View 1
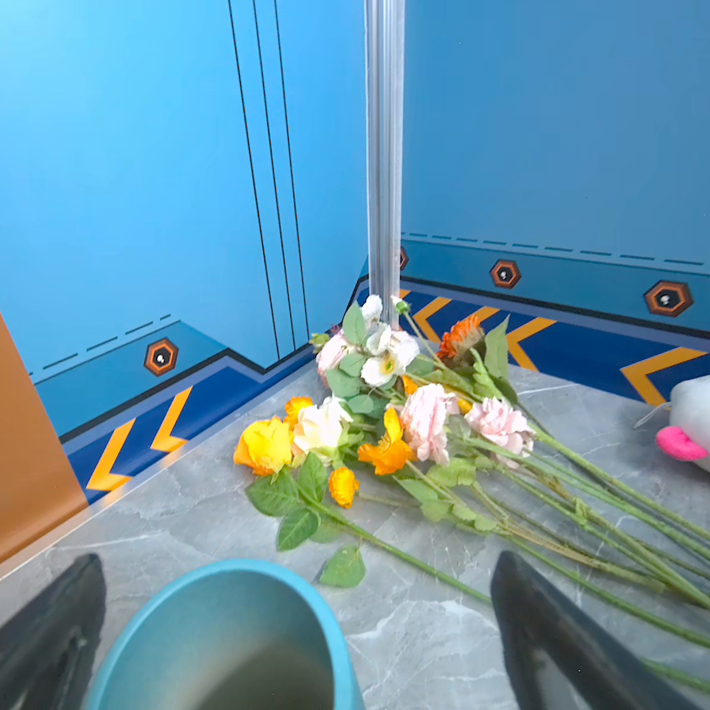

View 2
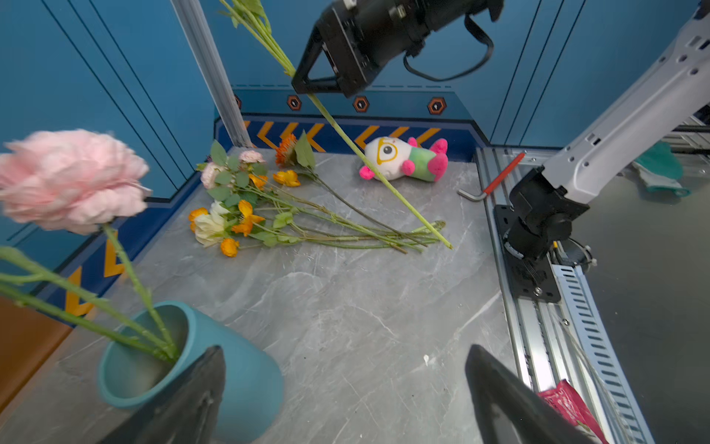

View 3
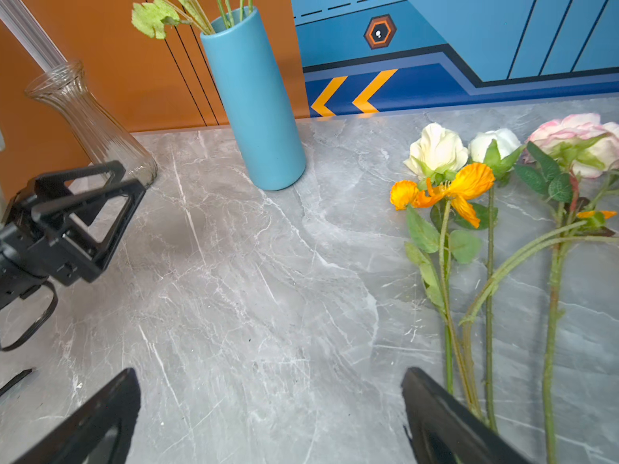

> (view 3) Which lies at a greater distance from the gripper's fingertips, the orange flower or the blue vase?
orange flower
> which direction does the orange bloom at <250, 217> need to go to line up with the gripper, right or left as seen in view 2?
right
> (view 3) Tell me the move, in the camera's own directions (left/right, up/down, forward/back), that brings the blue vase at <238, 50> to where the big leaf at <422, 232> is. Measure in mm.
right by 195; down by 188; back by 15
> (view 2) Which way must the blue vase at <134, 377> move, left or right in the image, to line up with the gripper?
right
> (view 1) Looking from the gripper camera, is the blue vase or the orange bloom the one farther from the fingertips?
orange bloom
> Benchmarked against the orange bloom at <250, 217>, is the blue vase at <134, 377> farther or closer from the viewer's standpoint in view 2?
closer
